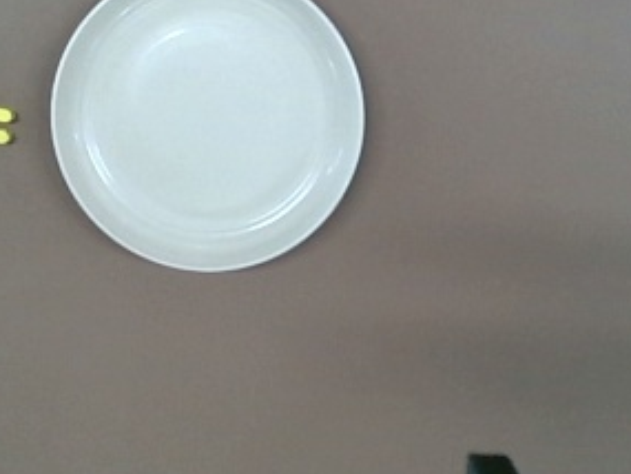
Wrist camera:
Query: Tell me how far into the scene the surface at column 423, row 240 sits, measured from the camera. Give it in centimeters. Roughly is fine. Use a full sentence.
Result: The camera is separated from the surface at column 423, row 240 by 59 centimeters.
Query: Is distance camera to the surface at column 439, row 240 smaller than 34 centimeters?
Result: no
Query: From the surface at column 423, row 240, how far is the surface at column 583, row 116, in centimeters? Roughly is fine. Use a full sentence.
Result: Going straight from the surface at column 423, row 240 to the surface at column 583, row 116 covers 13 centimeters.
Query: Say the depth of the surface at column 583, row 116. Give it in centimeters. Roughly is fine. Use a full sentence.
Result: The surface at column 583, row 116 sits 58 centimeters from the camera.
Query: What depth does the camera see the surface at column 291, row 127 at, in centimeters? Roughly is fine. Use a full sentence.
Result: From where the picture was taken, the surface at column 291, row 127 is about 56 centimeters away.
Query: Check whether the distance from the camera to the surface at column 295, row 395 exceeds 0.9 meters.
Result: no
